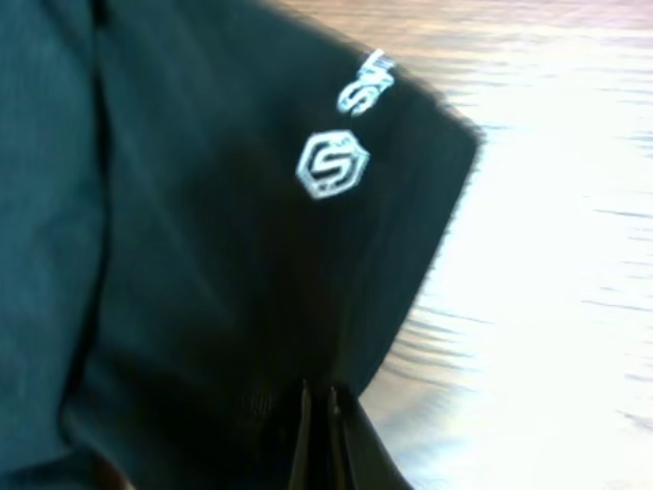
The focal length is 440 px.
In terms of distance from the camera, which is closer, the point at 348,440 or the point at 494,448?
the point at 348,440

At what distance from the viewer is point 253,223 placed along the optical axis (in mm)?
156

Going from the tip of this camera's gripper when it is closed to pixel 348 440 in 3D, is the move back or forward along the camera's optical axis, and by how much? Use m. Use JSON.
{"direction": "back", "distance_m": 0.029}

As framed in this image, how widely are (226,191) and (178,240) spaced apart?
26 mm

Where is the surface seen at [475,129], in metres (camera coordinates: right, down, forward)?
(0.048, -0.037, 0.143)

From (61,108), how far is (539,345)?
18.8cm

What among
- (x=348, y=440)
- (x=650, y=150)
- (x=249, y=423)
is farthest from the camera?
(x=249, y=423)

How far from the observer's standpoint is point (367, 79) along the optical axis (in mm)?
143

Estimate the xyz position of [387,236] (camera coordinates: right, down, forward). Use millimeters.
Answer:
(20, -3, 146)

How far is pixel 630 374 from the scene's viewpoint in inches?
5.42

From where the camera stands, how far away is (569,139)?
0.455ft

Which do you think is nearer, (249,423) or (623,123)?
(623,123)

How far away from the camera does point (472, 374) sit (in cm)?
14.4

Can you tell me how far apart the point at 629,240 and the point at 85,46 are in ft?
0.646

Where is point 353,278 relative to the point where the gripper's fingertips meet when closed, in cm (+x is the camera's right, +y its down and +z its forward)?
(1.1, -2.3, 5.3)

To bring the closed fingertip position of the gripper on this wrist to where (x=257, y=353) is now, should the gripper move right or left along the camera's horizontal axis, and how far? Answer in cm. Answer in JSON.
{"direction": "left", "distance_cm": 2.2}

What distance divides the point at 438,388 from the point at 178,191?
0.374ft

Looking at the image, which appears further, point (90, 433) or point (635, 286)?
point (90, 433)

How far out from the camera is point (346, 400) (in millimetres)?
81

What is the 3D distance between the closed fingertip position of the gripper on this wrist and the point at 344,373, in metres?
0.056

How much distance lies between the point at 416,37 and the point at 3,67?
153 mm

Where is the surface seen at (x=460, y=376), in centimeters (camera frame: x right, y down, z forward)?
(4.4, 4.3, 14.4)

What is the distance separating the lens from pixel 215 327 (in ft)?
0.523

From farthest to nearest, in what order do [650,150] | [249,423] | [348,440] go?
[249,423], [650,150], [348,440]

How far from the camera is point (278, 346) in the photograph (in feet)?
0.507

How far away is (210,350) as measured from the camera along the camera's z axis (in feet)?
0.525

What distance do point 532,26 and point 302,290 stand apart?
0.370ft
